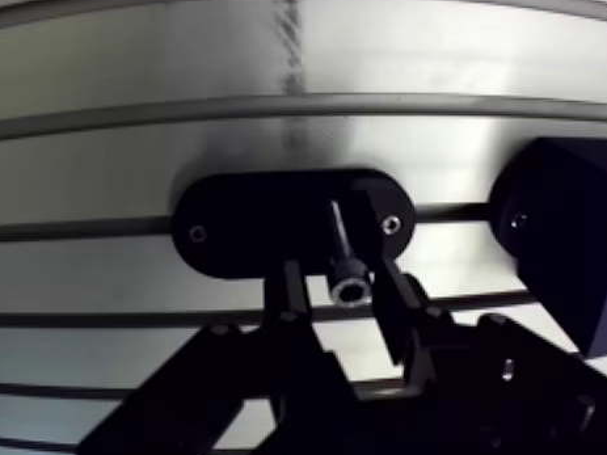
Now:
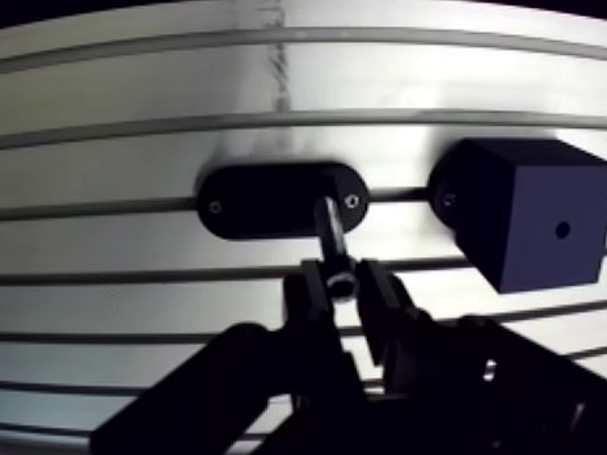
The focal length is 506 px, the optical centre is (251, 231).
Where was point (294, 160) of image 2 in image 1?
[310, 165]
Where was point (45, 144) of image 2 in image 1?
out of view
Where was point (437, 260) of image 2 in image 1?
[494, 295]
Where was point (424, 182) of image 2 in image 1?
[485, 197]
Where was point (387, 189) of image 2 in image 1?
[437, 205]
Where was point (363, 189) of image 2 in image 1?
[407, 206]
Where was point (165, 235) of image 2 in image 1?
[131, 267]
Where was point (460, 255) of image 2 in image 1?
[523, 288]
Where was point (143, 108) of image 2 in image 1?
[94, 91]
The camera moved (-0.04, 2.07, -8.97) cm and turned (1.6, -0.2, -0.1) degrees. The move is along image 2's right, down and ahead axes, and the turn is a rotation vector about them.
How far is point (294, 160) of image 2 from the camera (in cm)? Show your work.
In image 1: (310, 165)
Lens distortion: small
With the camera's turn undone = (310, 165) rotated by (-1.6, 0.2, 0.1) degrees = (312, 179)
Parallax in y = 179 - 160 = 19 px
Pixels from centre = 179 - 231 = -52 px
Depth = (focal length * move down - pixels from centre * move ahead) / parallax = (506 * 2.07 - (-52) * (-8.97)) / 19 = (1047.42 - 466.44) / 19 = 580.98 / 19 = 30.6 cm
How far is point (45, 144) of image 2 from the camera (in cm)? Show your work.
In image 1: out of view, so can't triangulate
Depth by eye: about 29.8 cm
